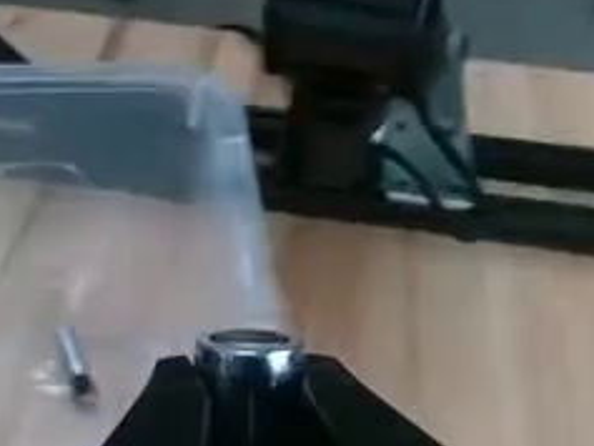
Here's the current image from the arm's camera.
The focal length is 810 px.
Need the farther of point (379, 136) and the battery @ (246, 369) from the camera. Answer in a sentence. Of point (379, 136) and the battery @ (246, 369), the more distant from the viewpoint is point (379, 136).
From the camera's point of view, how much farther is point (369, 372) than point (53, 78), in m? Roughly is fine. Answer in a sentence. Along the optical axis, point (369, 372) is offset behind point (53, 78) by 0.10 m.
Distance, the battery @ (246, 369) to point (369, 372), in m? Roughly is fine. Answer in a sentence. The distance from the battery @ (246, 369) to point (369, 372) is 0.34 m.
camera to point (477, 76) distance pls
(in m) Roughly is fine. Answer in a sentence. The distance from the camera to point (477, 76) is 0.62 m.
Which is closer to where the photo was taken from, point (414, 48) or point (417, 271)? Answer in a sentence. Between point (414, 48) and point (417, 271), the lens is nearest to point (414, 48).
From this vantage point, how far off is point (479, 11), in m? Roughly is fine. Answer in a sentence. Point (479, 11) sits 2.41 m from the camera.
